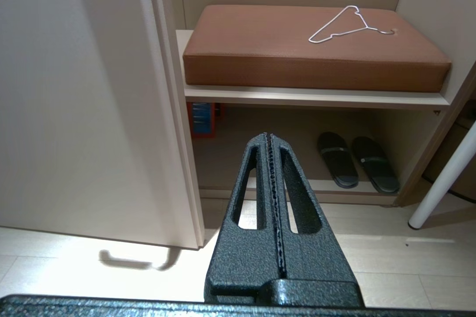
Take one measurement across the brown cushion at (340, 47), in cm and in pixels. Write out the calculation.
True size ≈ 67.6 cm
Edges: (187, 43), (441, 51)
Size in pixels = √((441 - 187)² + (51 - 43)²) = 254 px
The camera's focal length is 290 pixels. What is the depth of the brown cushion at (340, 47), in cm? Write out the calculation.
Distance from the camera = focal length × true size / size in pixels = 290 × 67.6 / 254 = 77.2 cm
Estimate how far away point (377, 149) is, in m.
1.081
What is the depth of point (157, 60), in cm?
48.4
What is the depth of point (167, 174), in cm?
67.5
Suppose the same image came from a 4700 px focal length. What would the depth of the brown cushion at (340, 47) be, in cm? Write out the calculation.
Distance from the camera = focal length × true size / size in pixels = 4700 × 67.6 / 254 = 1250.9 cm
